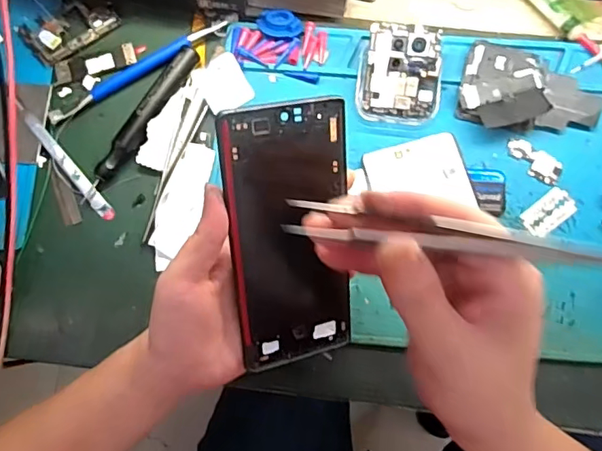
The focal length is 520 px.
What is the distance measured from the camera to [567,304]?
0.377 m

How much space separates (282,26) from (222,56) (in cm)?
5.4

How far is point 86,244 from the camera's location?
1.274 ft

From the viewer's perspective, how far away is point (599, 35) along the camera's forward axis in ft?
1.415

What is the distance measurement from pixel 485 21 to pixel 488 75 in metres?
0.058

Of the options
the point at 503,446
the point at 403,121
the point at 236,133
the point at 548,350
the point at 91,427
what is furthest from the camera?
the point at 403,121

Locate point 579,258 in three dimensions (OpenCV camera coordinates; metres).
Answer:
(0.204, 0.024, 0.386)

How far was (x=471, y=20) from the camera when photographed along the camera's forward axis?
0.439 m

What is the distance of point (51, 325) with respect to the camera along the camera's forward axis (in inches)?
14.73

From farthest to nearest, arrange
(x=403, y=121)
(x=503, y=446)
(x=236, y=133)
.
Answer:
1. (x=403, y=121)
2. (x=236, y=133)
3. (x=503, y=446)

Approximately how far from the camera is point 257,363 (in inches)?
12.96

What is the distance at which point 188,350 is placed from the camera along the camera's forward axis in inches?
11.88

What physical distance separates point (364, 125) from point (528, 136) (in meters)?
0.128

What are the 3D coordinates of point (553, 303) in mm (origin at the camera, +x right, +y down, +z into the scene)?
(183, 56, 380)

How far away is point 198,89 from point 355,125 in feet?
0.415

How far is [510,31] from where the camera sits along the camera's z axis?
17.00 inches

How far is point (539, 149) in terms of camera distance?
0.405 metres

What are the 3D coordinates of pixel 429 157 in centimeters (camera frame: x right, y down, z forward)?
(9.8, -5.2, 40.2)

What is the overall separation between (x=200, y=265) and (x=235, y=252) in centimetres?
2.2

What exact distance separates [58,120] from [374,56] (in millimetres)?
252

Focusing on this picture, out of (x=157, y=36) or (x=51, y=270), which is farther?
(x=157, y=36)

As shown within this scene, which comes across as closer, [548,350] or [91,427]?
[91,427]
